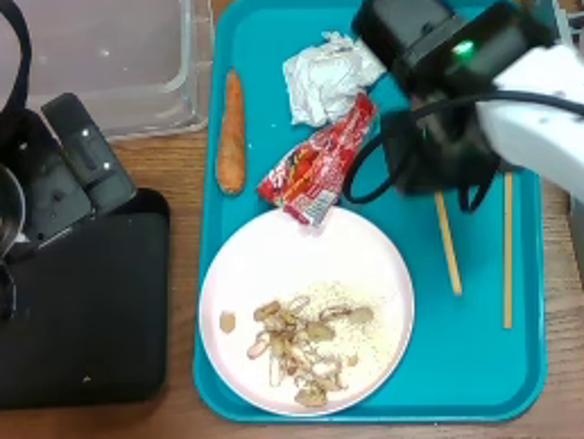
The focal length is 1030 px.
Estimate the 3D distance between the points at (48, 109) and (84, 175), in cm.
4.2
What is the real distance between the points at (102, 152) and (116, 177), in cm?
1.5
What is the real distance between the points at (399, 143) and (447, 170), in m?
0.043
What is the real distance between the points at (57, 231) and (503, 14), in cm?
27.8
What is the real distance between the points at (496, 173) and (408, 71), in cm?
13.0
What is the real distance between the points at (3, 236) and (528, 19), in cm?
30.9
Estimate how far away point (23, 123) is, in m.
0.532
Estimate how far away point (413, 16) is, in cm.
66.3
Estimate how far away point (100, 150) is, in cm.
55.6
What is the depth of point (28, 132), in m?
0.532
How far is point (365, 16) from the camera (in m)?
0.688
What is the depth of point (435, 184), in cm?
76.4
